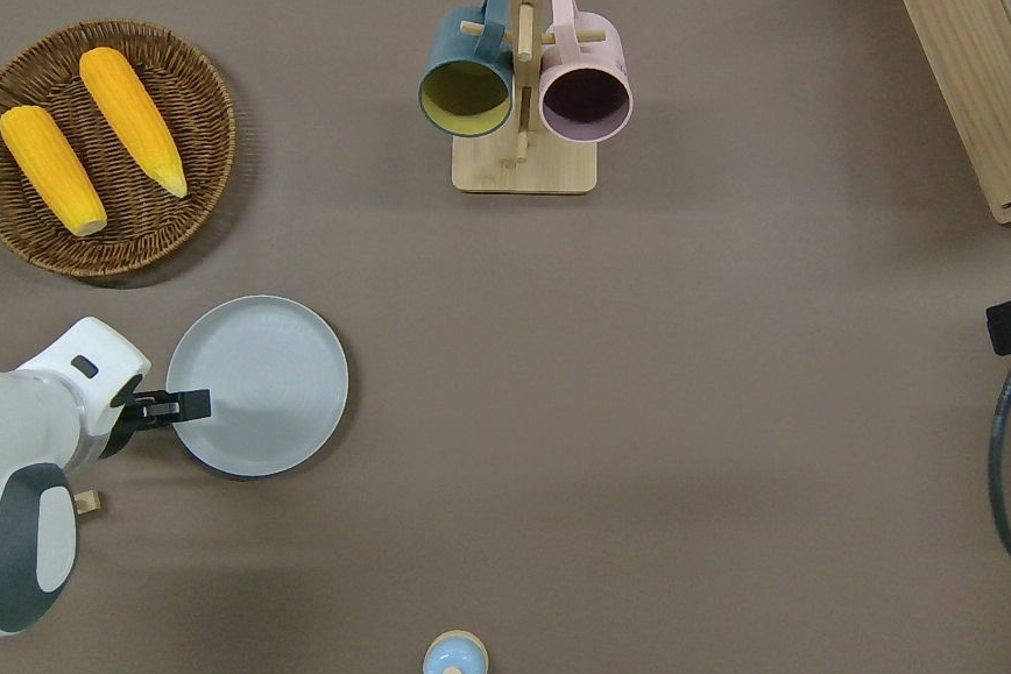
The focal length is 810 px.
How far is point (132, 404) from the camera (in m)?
0.706
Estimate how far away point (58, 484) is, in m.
0.561
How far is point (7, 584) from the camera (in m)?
0.511
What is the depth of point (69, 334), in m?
0.638
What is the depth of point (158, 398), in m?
0.763
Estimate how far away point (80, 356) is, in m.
0.631
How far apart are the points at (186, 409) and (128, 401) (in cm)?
5.1
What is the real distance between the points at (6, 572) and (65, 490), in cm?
6.7
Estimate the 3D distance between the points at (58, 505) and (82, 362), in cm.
12.0
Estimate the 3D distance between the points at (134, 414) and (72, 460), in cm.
9.2
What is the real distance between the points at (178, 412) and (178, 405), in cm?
0.6
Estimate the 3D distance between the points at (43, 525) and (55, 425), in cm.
7.9
